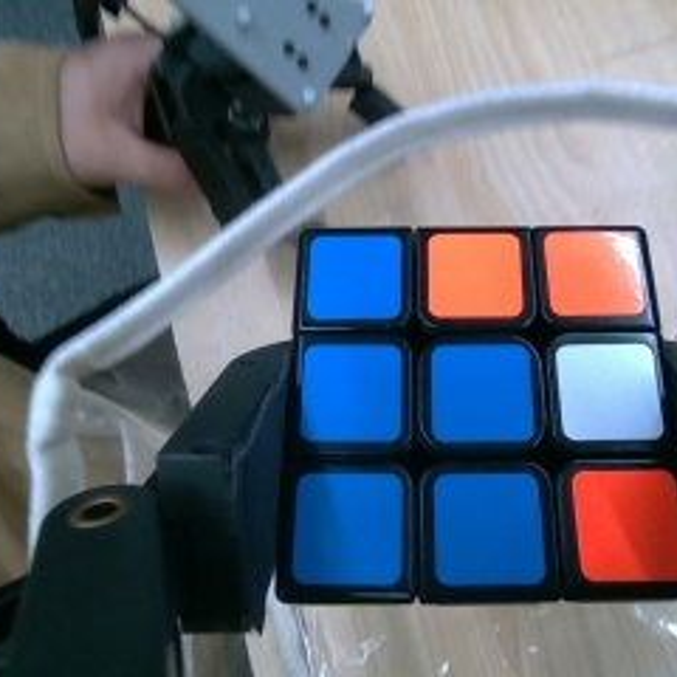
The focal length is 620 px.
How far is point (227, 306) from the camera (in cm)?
33.6
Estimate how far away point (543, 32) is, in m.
0.384
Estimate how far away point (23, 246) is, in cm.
100.3
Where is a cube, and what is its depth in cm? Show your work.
Location: (486, 416)
Edge pixels: (483, 230), (488, 602)
Apparent size = √((488 - 483)² + (602 - 230)²) = 372 px
Real size ≈ 5.6 cm
Distance = focal length × real size / apparent size = 620 × 5.6 / 372 = 9.3 cm
